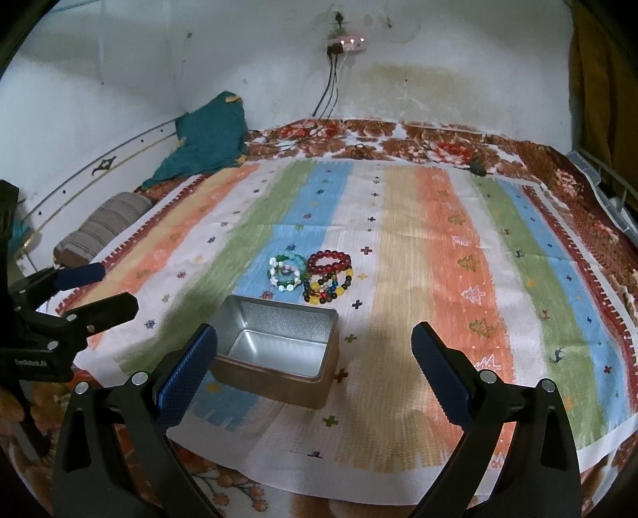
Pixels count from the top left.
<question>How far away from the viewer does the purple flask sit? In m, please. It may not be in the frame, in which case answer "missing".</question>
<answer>missing</answer>
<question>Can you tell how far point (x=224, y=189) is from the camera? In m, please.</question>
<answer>0.703m.</answer>
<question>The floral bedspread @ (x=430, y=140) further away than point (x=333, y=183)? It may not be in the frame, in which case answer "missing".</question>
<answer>Yes.</answer>
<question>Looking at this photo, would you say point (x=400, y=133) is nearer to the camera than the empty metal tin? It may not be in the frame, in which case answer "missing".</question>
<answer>No.</answer>
